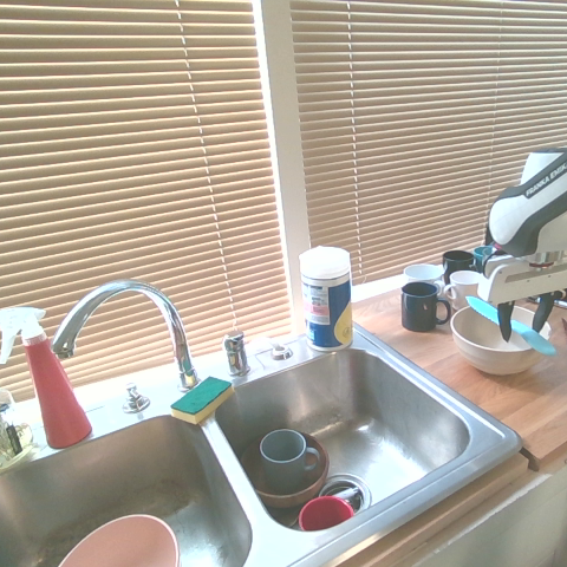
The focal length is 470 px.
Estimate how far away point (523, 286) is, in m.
0.812
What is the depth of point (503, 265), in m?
0.779
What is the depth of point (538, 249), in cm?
65.1
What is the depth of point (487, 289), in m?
0.792
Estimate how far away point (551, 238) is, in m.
0.639
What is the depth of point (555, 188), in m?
0.558
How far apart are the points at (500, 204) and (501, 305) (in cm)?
23.4
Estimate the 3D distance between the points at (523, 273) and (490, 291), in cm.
6.7
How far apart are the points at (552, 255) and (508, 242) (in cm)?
16.2
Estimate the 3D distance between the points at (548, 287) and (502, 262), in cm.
11.5
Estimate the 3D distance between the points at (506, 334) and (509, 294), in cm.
9.2
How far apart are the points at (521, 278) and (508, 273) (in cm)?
3.4
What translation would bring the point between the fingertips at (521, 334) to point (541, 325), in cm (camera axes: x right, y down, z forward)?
3.5, -1.9, -0.8
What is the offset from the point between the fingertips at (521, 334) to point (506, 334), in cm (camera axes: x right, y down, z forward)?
-3.9, -0.3, -2.8
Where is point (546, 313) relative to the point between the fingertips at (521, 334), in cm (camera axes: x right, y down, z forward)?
3.8, -4.2, -2.1
